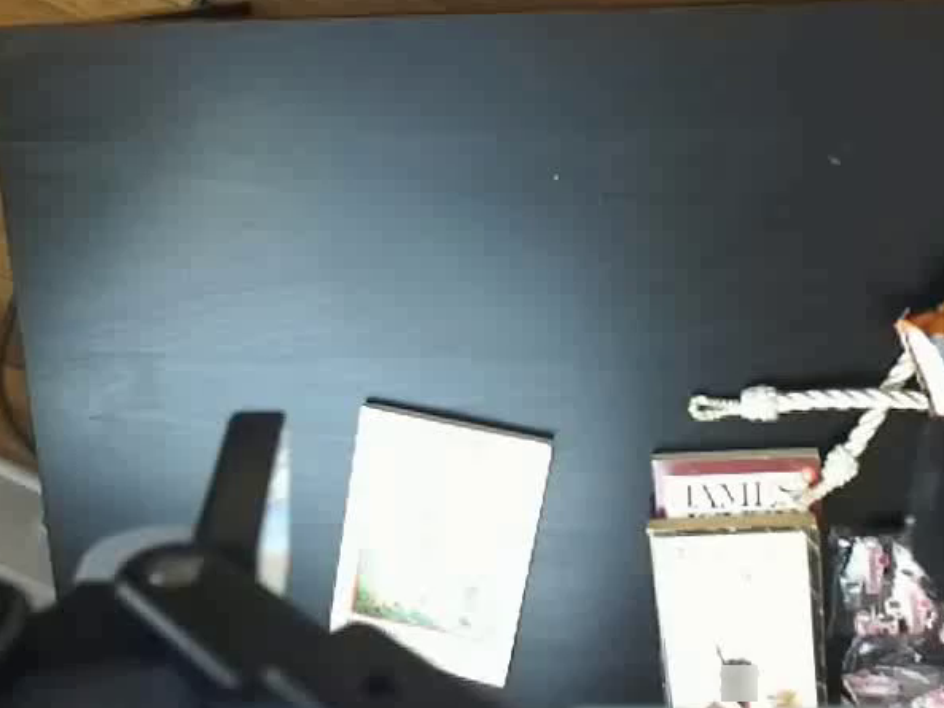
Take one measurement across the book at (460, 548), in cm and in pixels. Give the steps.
Actual span ≈ 13.6 cm
Edges: (343, 525), (529, 562)
Apparent span = √((529 - 343)² + (562 - 525)²) = 190 px
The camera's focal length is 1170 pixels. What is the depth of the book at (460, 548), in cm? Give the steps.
Distance from the camera = focal length × actual span / apparent span = 1170 × 13.6 / 190 = 83.7 cm
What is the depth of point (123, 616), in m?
0.112
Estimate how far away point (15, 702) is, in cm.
10.3
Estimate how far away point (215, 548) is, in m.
0.121
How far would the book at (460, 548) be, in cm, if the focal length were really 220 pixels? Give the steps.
Distance from the camera = focal length × actual span / apparent span = 220 × 13.6 / 190 = 15.7 cm
